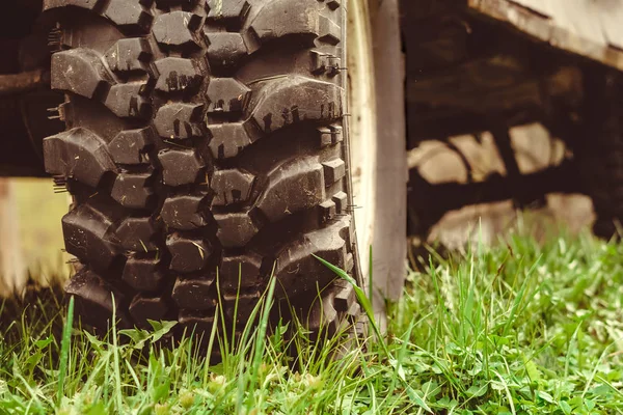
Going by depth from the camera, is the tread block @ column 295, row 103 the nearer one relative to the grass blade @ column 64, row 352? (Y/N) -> N
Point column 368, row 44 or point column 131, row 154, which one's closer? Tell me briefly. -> Closer: point column 131, row 154
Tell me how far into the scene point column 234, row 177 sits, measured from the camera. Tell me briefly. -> Looks like 82.6 cm.
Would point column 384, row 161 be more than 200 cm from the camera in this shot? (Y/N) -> N
